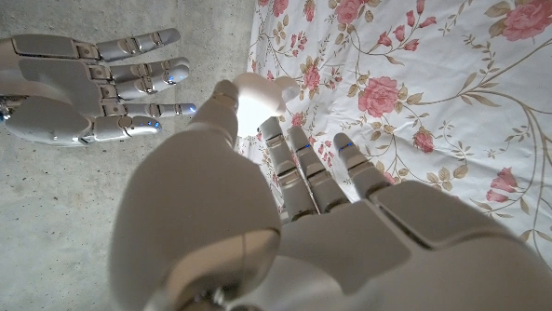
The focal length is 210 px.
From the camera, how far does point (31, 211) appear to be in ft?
2.006

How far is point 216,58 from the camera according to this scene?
30.84 inches

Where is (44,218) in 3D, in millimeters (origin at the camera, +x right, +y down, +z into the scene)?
(-721, 181, 641)

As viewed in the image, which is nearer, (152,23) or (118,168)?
(152,23)

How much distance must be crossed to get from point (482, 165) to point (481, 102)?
0.094m

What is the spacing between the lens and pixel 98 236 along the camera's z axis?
78.2 centimetres

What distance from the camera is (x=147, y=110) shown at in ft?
0.925

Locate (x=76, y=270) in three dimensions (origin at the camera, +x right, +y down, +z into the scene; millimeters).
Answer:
(-766, 407, 785)

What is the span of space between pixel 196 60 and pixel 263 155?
1.275ft

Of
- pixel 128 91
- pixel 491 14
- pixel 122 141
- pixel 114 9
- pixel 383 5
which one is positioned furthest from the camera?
pixel 122 141

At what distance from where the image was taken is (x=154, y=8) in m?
0.598

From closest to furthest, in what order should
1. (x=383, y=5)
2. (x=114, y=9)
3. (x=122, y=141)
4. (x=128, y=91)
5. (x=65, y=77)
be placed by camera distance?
(x=65, y=77), (x=128, y=91), (x=383, y=5), (x=114, y=9), (x=122, y=141)

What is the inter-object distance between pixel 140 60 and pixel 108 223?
57.7cm

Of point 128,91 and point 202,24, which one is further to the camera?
point 202,24

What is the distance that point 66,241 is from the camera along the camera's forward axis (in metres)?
0.714

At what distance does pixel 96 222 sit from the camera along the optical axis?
0.754m

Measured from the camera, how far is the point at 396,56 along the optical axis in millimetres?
415

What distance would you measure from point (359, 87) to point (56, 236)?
3.361 ft

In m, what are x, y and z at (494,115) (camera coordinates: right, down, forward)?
(0.342, -0.056, 0.327)

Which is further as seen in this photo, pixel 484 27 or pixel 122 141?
pixel 122 141

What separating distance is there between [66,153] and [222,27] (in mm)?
606

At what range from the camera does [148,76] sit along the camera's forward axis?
270 mm

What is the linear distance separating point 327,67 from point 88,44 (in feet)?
1.514
